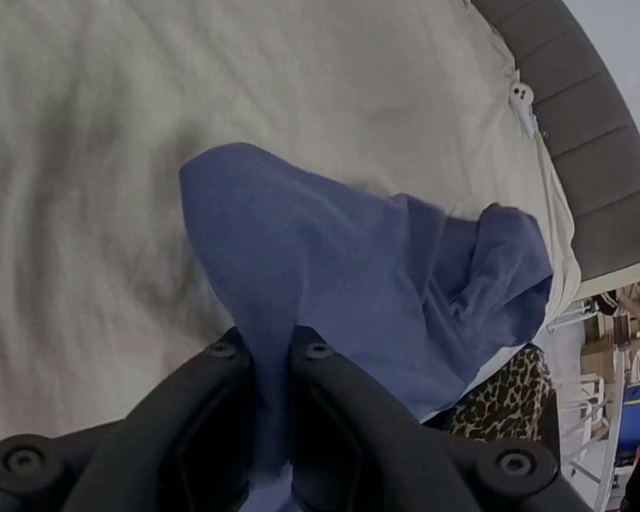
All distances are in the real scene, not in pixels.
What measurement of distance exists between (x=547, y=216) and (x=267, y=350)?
31.09 inches

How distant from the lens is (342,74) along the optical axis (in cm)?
25.7

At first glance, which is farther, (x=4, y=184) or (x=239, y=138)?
(x=239, y=138)

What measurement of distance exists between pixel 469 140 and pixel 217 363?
451 millimetres

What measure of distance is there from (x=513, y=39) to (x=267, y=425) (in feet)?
3.689

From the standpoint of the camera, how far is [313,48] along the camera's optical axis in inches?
9.44

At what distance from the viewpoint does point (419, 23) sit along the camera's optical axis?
1.388 feet

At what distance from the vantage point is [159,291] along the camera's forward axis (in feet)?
0.464

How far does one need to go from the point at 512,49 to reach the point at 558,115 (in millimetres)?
254

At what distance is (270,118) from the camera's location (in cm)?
19.8

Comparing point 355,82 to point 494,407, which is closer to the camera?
point 355,82

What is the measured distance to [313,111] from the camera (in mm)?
226

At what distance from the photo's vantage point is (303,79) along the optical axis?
22.5cm

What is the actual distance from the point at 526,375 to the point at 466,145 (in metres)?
0.375

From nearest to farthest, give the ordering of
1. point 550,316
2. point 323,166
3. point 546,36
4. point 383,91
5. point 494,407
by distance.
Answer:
point 323,166, point 383,91, point 494,407, point 550,316, point 546,36

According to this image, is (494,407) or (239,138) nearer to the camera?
(239,138)

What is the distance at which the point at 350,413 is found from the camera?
7.3cm

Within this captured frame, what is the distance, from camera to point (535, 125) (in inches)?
28.48

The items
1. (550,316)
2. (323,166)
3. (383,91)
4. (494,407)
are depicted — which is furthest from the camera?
(550,316)

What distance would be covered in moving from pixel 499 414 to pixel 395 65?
505 millimetres

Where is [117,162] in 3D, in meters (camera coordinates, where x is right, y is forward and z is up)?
(-0.095, 0.132, 0.041)

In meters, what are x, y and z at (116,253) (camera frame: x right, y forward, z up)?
(-0.090, 0.129, -0.002)

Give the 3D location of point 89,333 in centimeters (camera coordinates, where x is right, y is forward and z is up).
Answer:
(-9.5, 11.7, -3.8)
